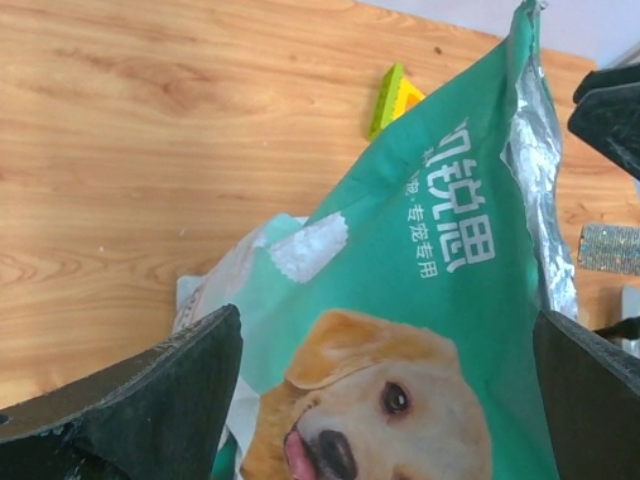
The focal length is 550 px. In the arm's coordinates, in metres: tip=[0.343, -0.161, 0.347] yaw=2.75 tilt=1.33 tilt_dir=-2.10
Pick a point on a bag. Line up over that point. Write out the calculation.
Bag: at (388, 454)
Spot straight below the gripper: (266, 383)
Offset right in the picture ≈ 0.036 m
Offset up in the picture ≈ -0.029 m
Picture right, in the arm's axes = (cos(yaw), sin(yaw)) = (cos(2.75), sin(2.75)) = (-0.924, 0.382)
Picture up, in the arm's axes = (-sin(yaw), cos(yaw)) = (-0.382, -0.924)
Move = offset right * picture right + offset up * picture up = 0.036 * (-0.924, 0.382) + (-0.029) * (-0.382, -0.924) = (-0.022, 0.041) m
Goal = tip + move = (0.343, -0.161) + (-0.022, 0.041) = (0.321, -0.120) m
Length of the move = sqrt((-0.022)^2 + 0.041^2) = 0.047 m
Lined up already (within 0.02 m)? 0.047 >= 0.02, so no
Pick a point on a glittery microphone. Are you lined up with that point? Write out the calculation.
Glittery microphone: at (629, 252)
Spot straight below the gripper: (266, 383)
Offset right in the picture ≈ 0.285 m
Offset up in the picture ≈ 0.132 m
Picture right, in the arm's axes = (cos(yaw), sin(yaw)) = (cos(2.75), sin(2.75)) = (-0.924, 0.382)
Picture up, in the arm's axes = (-sin(yaw), cos(yaw)) = (-0.382, -0.924)
Move = offset right * picture right + offset up * picture up = 0.285 * (-0.924, 0.382) + 0.132 * (-0.382, -0.924) = (-0.314, -0.013) m
Goal = tip + move = (0.343, -0.161) + (-0.314, -0.013) = (0.029, -0.174) m
Length of the move = sqrt((-0.314)^2 + (-0.013)^2) = 0.314 m
Lined up (within 0.02 m)? 0.314 >= 0.02, so no
